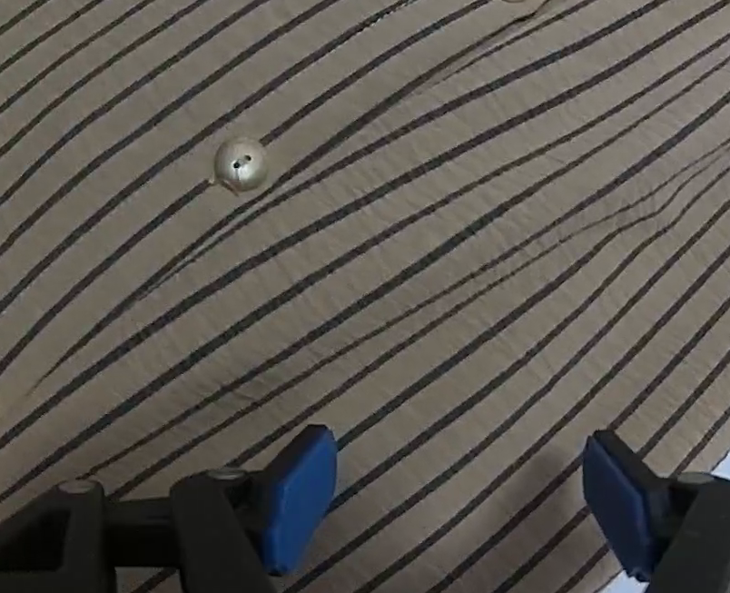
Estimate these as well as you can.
Q1. Checking: how far is the spot at (508,505) from my camera right now?
A1. About 17.3 centimeters.

Q2. Which has the lower depth value, the spot at (620,84) or the spot at (261,295)?
A2. The spot at (261,295).

Q3. 7.9 centimeters — is the spot at (604,387) closer than that to the camera? Return a boolean.
A3. False

